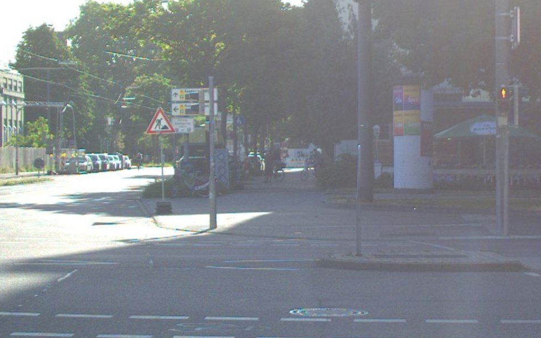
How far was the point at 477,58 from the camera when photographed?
4635cm

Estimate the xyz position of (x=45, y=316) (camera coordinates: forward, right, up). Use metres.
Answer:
(18.20, -2.11, -1.38)

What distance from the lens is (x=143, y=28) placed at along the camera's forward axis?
3118 inches

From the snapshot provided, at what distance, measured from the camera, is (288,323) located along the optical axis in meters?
18.0

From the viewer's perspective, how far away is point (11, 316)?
1827cm

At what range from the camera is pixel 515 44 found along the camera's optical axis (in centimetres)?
4044

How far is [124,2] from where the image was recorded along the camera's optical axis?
79705 mm

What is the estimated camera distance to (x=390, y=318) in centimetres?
1853

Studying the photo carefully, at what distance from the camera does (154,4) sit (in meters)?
77.9

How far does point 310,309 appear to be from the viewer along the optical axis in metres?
19.5
